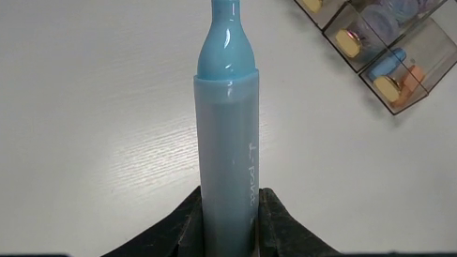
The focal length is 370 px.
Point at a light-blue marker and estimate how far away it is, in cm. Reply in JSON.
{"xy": [226, 80], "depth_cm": 9.3}
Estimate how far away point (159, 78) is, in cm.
41.1
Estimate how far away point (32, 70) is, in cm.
36.7
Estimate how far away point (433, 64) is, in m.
0.581
